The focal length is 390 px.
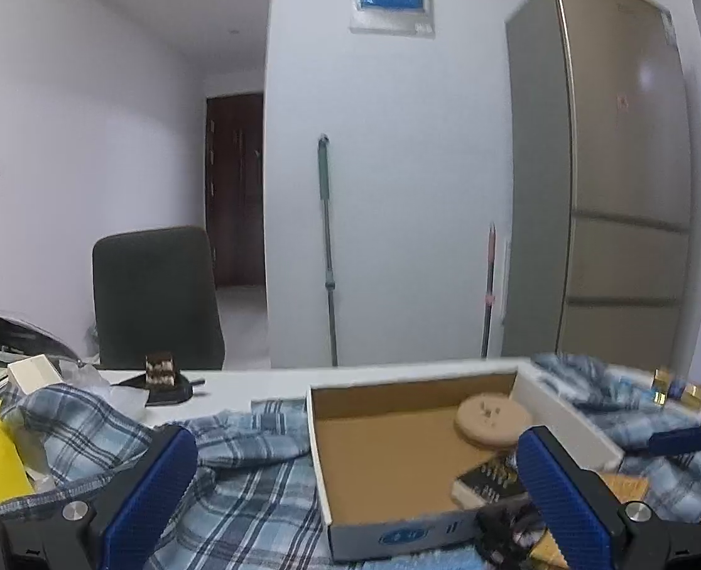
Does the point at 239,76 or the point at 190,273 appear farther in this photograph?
the point at 239,76

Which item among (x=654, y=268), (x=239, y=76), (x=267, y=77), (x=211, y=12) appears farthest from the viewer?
(x=239, y=76)

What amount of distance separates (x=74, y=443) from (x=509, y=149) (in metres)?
1.549

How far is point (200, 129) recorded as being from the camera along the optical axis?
369.3 cm

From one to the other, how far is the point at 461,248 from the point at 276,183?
74.1 cm

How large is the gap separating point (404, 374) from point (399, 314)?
996 millimetres

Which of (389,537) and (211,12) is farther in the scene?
(211,12)

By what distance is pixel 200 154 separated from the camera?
12.357 feet

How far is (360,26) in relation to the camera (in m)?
1.261

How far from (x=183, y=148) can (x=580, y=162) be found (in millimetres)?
3433

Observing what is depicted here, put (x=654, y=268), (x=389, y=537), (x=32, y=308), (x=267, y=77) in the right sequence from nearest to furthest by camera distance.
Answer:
(x=389, y=537) → (x=654, y=268) → (x=267, y=77) → (x=32, y=308)

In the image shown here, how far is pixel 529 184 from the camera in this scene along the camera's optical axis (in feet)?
3.982

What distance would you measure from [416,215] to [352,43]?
72.8 cm

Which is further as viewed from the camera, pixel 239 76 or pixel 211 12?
pixel 239 76

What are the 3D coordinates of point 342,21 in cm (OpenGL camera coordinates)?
(-3.7, 103.6, -125.8)

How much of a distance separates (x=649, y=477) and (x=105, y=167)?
2812mm

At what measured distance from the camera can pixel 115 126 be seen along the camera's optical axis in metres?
2.144

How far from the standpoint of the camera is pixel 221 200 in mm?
3901

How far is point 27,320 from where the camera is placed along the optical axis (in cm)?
140.5

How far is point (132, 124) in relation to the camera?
7.726 feet

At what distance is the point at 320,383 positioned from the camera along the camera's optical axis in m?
0.479

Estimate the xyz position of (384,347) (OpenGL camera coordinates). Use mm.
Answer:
(136, -249, -1516)

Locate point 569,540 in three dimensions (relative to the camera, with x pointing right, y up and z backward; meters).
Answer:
(0.053, -0.060, -0.066)
